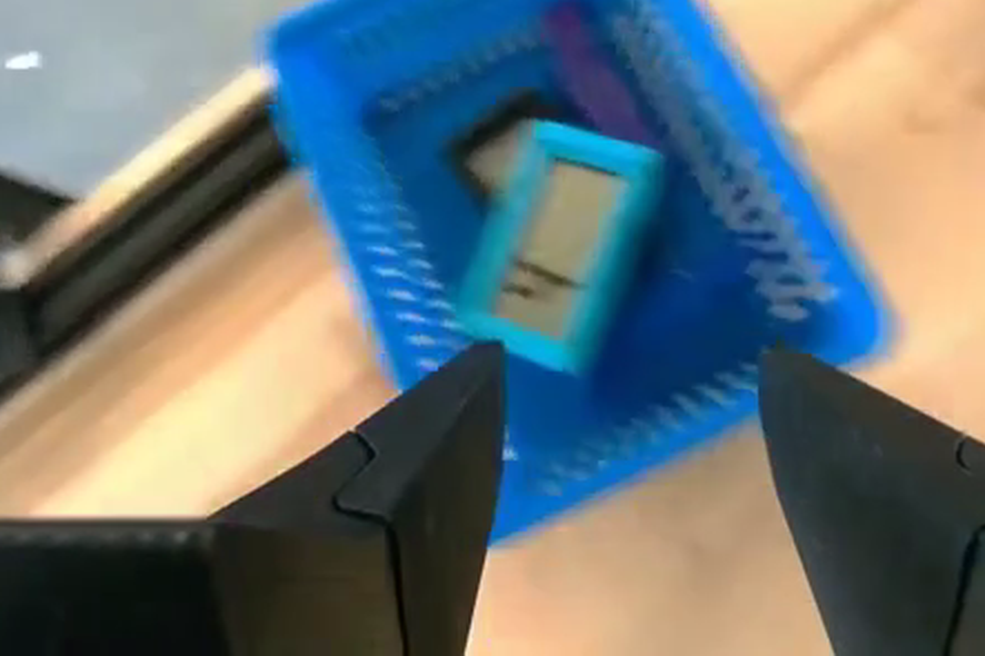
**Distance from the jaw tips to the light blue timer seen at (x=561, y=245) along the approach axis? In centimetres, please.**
8.4 cm.

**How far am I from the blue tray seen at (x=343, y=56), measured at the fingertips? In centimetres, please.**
15.7 cm.

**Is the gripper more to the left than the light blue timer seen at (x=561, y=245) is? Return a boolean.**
False

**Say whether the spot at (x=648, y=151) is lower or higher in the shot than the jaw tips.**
Higher.

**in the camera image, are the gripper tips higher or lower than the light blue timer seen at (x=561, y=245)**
Lower.

